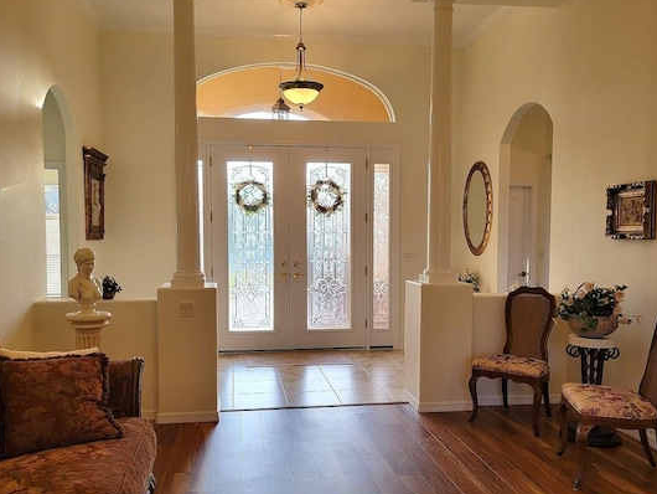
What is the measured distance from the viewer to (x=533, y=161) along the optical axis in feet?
24.1

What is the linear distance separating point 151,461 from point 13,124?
2.51m

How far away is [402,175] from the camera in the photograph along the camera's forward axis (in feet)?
22.8

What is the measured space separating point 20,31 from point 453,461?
4052 mm

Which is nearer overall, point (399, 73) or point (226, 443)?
point (226, 443)

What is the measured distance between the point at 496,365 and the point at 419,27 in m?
3.96

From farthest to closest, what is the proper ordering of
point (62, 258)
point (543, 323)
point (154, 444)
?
point (62, 258) → point (543, 323) → point (154, 444)

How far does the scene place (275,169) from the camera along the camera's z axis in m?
6.75

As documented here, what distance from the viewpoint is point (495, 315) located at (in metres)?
4.65

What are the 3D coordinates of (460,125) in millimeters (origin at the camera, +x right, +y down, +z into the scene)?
(1606, -1467, 7074)

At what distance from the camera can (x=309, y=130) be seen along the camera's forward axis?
266 inches

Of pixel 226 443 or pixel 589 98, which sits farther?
pixel 589 98

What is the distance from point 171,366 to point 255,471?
1264mm

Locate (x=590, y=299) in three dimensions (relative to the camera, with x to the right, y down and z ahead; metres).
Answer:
(1.73, 0.35, 3.82)

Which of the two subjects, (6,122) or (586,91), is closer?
(6,122)

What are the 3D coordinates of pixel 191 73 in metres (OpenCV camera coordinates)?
(-1.03, -1.29, 4.35)

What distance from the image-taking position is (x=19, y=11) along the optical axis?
3.97 m

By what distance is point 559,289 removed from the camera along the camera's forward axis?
4.97m

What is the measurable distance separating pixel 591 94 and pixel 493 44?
1958mm

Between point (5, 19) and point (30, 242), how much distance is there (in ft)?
4.92

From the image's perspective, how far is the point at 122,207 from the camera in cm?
640

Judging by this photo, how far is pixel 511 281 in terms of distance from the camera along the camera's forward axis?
23.8ft

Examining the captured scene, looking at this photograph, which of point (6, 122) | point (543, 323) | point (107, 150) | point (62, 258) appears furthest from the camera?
point (107, 150)
